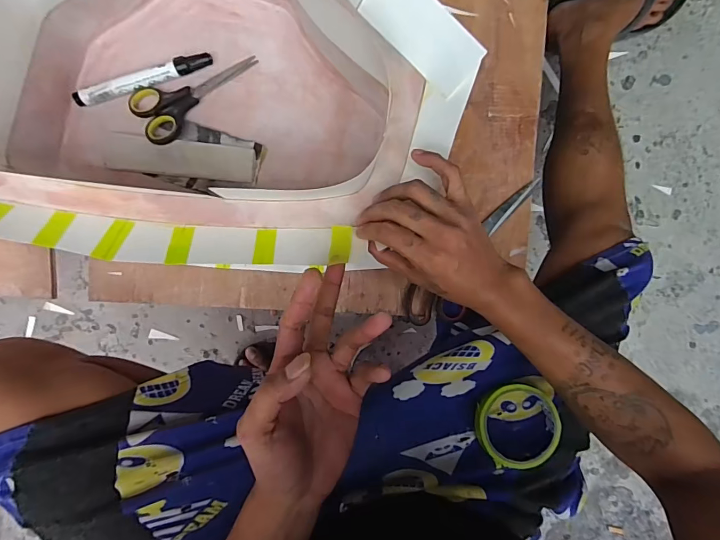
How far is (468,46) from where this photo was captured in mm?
353

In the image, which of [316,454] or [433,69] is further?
[433,69]

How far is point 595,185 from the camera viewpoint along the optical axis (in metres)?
0.521

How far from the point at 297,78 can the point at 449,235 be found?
0.263m

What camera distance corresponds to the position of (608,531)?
76.1 centimetres

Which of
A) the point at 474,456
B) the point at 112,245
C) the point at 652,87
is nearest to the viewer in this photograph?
the point at 112,245

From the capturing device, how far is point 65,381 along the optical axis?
0.377 meters

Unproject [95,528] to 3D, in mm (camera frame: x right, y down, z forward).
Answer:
(-238, 234, 365)

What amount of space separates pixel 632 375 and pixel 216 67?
508 millimetres

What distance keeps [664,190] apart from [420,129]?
0.641 metres

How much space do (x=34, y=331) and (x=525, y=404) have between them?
0.842 metres

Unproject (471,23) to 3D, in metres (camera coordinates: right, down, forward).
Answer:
(0.139, -0.303, 0.499)

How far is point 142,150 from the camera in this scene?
0.440 metres

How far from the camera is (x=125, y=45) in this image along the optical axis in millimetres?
443

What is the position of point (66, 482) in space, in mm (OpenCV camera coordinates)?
(-254, 186, 355)

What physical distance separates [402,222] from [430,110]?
122 millimetres

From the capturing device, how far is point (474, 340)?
43.7 centimetres

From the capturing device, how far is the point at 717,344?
2.448ft

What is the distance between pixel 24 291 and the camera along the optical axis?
0.513 m

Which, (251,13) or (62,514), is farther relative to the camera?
(251,13)

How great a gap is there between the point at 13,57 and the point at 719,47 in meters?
1.063

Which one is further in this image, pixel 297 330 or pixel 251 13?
pixel 251 13

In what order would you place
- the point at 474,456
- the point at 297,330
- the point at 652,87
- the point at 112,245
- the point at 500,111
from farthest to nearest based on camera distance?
the point at 652,87 > the point at 500,111 > the point at 474,456 > the point at 112,245 > the point at 297,330
